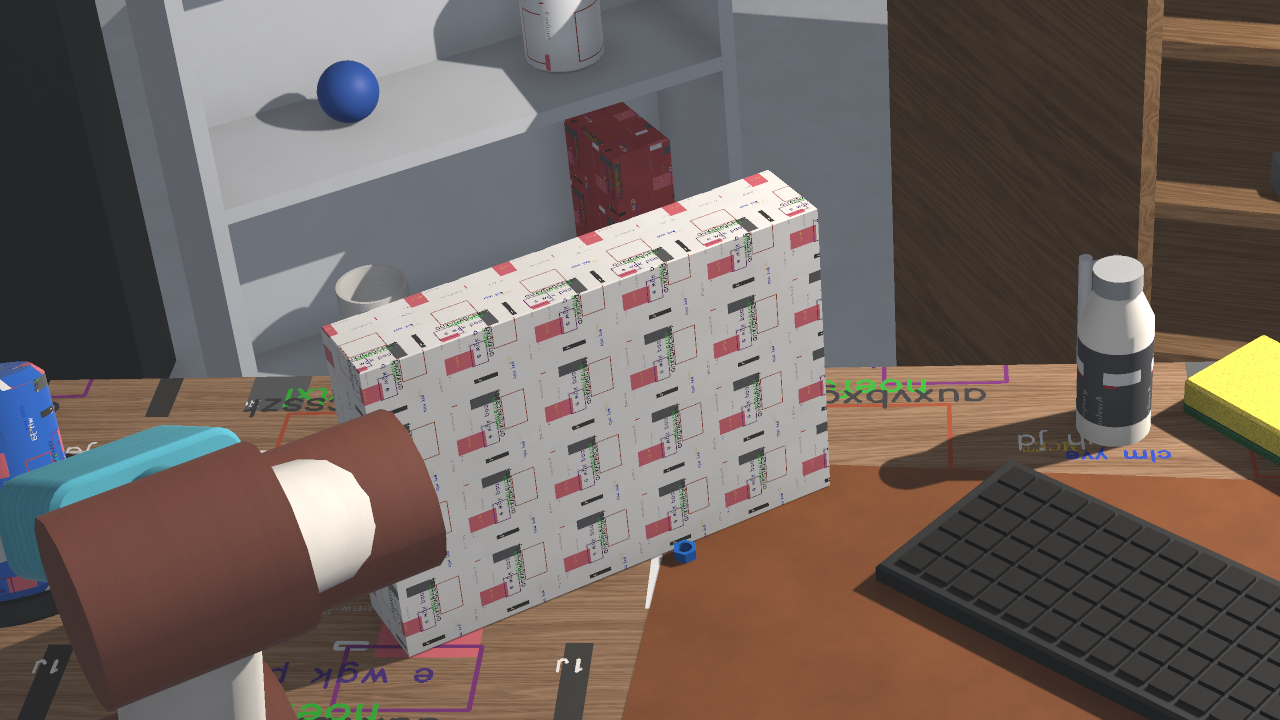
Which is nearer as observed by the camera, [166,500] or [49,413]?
[166,500]

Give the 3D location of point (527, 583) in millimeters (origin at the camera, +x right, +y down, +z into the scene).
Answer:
(-65, 130, 1438)

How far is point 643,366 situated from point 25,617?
36.8 centimetres

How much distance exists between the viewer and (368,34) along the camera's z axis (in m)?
2.304

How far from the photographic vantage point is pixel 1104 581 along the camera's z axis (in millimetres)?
1404

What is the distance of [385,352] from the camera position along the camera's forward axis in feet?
4.338

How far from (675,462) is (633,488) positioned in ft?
0.096

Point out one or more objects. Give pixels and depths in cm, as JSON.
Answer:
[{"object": "bottle", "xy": [1115, 356], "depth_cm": 149.3}]

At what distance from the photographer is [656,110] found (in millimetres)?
2495

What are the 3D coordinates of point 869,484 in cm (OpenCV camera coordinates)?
(14.1, 7.6, 152.0)

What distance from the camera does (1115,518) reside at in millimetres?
1447

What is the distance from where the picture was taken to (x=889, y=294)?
290.3 cm

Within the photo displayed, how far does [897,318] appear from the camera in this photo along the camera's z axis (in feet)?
8.196

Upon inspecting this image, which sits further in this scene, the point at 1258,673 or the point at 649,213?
the point at 649,213

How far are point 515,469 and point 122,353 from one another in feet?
4.809

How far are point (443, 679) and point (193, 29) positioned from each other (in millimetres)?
989

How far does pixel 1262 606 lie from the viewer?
137.4 cm

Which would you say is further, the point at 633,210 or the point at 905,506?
the point at 633,210
